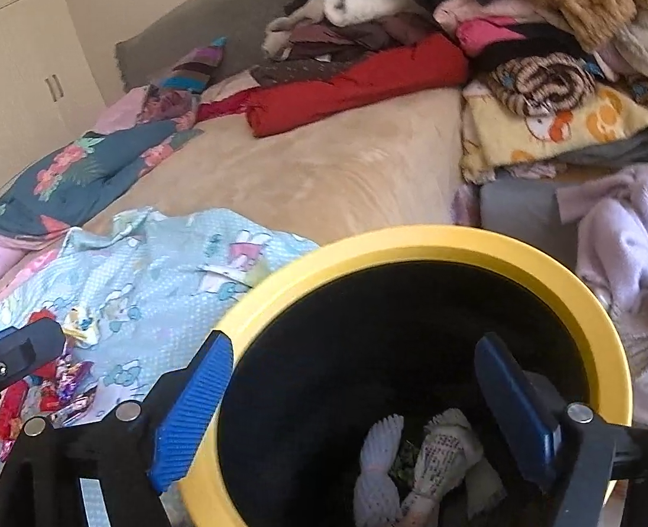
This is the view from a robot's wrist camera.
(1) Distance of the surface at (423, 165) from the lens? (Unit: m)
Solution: 0.582 m
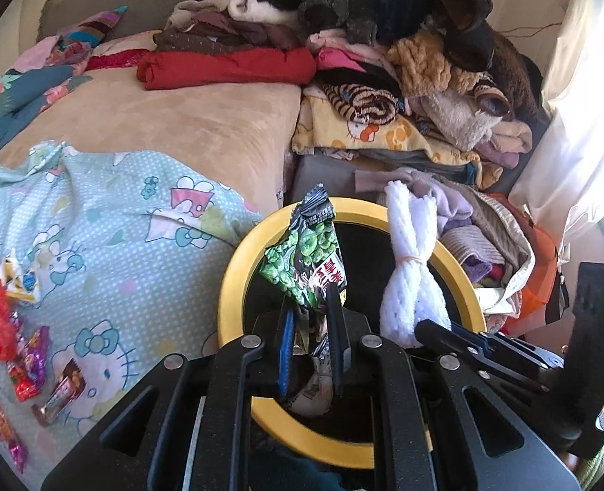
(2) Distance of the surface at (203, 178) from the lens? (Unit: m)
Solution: 0.271 m
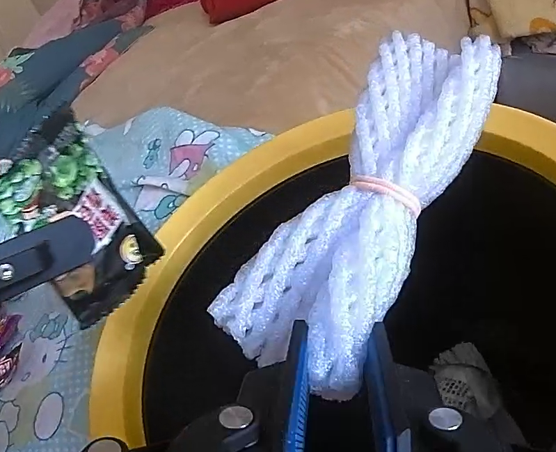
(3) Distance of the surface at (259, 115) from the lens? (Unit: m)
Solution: 0.389 m
